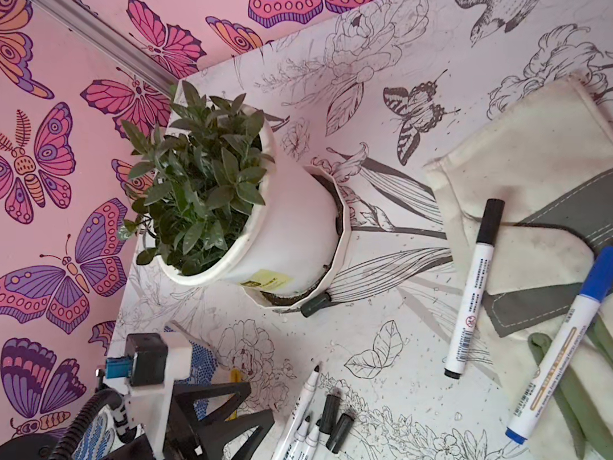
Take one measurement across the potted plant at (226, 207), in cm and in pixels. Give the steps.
Real size ≈ 15.2 cm
Edge pixels: (219, 280), (239, 96)
Size in pixels = √((239 − 219)² + (280 − 96)²) = 185 px
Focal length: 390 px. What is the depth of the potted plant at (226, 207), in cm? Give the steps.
Depth = focal length × real size / size in pixels = 390 × 15.2 / 185 = 32.0 cm
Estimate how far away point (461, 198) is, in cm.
33.8
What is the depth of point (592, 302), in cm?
25.2
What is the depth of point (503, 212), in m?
0.314
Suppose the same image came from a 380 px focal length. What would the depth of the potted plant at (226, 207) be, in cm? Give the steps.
Depth = focal length × real size / size in pixels = 380 × 15.2 / 185 = 31.2 cm
